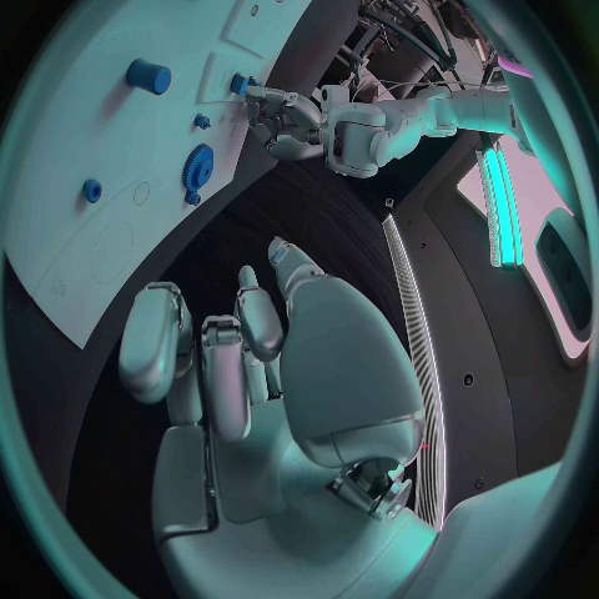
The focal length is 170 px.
<question>how far apart the gear at (199, 162) and pixel (412, 291)
If it isn't there, say 'not visible'.</question>
<answer>roughly 2.10 m</answer>
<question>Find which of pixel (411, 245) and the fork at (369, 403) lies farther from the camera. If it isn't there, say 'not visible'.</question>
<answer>not visible</answer>
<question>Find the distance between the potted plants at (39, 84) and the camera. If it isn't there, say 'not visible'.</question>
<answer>not visible</answer>
<question>What's the distance to pixel (276, 175) from the camera position?</question>
<answer>roughly 1.33 m</answer>
<question>Let me know how far beyond pixel (328, 235) pixel (300, 177) sits along the viewing direction.</question>
<answer>roughly 0.22 m</answer>
